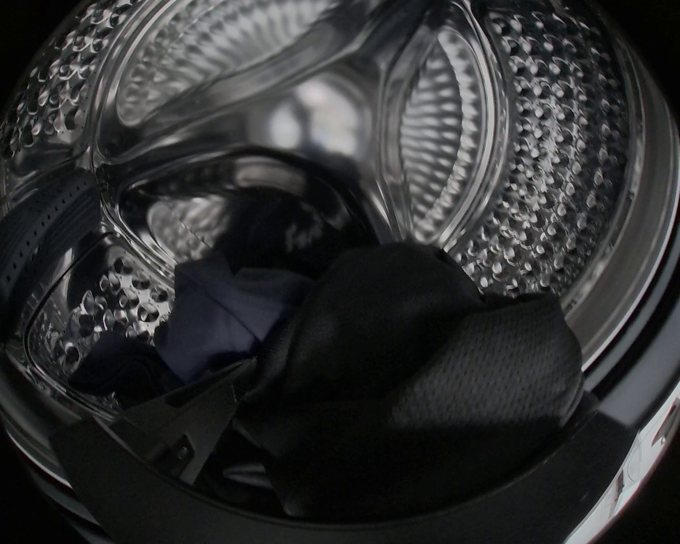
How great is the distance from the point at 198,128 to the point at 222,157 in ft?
0.109

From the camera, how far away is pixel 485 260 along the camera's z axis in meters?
0.214

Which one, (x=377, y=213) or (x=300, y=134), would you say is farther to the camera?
(x=377, y=213)

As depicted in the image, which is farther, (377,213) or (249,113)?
(377,213)

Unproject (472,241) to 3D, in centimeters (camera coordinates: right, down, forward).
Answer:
(19.4, -4.5, 23.1)

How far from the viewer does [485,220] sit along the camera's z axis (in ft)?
0.706

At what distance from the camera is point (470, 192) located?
0.221 meters

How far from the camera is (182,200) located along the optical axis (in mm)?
143

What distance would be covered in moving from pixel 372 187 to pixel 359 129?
56 mm

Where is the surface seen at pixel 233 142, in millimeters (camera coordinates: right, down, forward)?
(-88, -107, 119)

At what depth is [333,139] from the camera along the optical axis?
13.4 centimetres

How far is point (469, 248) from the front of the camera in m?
0.236

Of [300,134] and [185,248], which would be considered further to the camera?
[185,248]

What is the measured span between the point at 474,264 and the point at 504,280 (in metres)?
0.050

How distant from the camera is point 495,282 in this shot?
19.9 centimetres

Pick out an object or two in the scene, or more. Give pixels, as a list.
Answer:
- dark blue garment (213, 311)
- black garment (425, 368)

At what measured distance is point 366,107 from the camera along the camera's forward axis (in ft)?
0.384

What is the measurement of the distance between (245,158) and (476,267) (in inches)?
11.93
